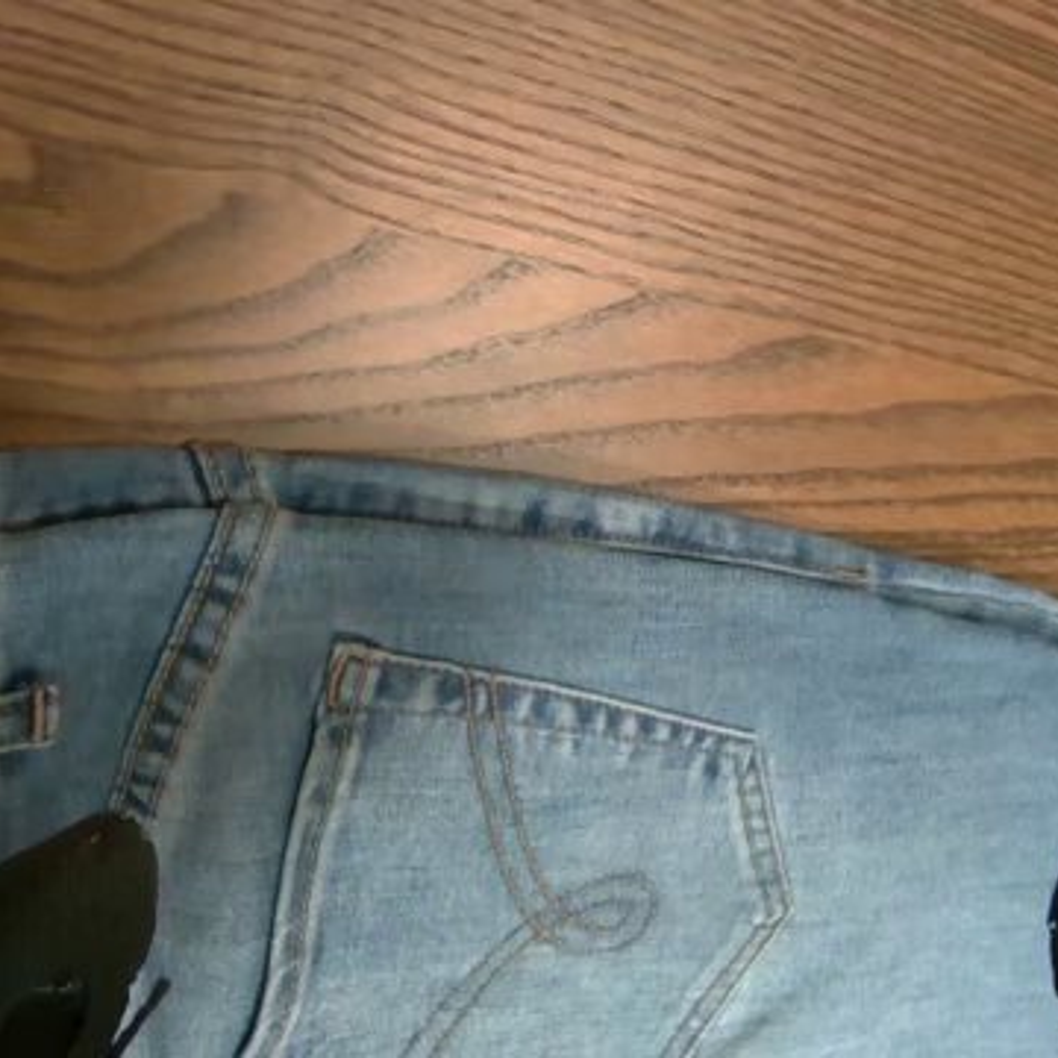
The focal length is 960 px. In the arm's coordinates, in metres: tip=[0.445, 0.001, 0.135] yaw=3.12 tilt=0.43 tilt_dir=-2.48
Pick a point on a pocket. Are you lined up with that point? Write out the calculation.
Pocket: at (533, 909)
Going straight down, the gripper lands at: (406, 567)
Offset right in the image ≈ 0.029 m
Offset up in the image ≈ -0.091 m
Image right, in the arm's axes = (cos(yaw), sin(yaw)) = (cos(3.12), sin(3.12)) = (-1.000, 0.022)
Image up, in the arm's axes = (-sin(yaw), cos(yaw)) = (-0.022, -1.000)
Move = offset right × image right + offset up × image up = 0.029 × (-1.000, 0.022) + (-0.091) × (-0.022, -1.000) = (-0.027, 0.092) m
Goal = tip + move = (0.445, 0.001) + (-0.027, 0.092) = (0.418, 0.093) m
Distance to move = √((-0.027)² + 0.092²) = 0.096 m
Lined up (within 0.02 m)? 0.096 ≥ 0.02, so no
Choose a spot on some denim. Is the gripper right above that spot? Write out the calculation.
Denim: at (603, 774)
Going straight down, the gripper lands at: (406, 567)
Offset right in the image ≈ 0.049 m
Offset up in the image ≈ -0.058 m
Image right, in the arm's axes = (cos(yaw), sin(yaw)) = (cos(3.12), sin(3.12)) = (-1.000, 0.022)
Image up, in the arm's axes = (-sin(yaw), cos(yaw)) = (-0.022, -1.000)
Move = offset right × image right + offset up × image up = 0.049 × (-1.000, 0.022) + (-0.058) × (-0.022, -1.000) = (-0.048, 0.059) m
Goal = tip + move = (0.445, 0.001) + (-0.048, 0.059) = (0.397, 0.060) m
Distance to move = √((-0.048)² + 0.059²) = 0.076 m
Lined up (within 0.02 m)? 0.076 ≥ 0.02, so no
